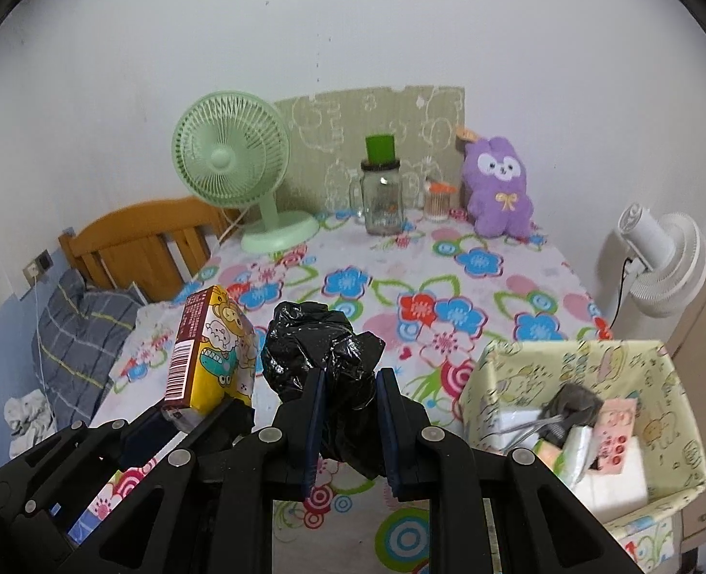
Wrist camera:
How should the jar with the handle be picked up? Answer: Grip it gently but securely around the body or by the handle, keeping it upright.
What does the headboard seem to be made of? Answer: It seems to be made of wood.
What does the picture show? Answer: Two black grippers reach over a table with a floral cover, one holding a colourful carton and the other a black plastic bundle, with a fan, a jar, a plush toy and a patterned bin around them.
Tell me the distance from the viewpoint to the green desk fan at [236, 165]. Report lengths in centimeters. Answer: Roughly 42.4 centimetres.
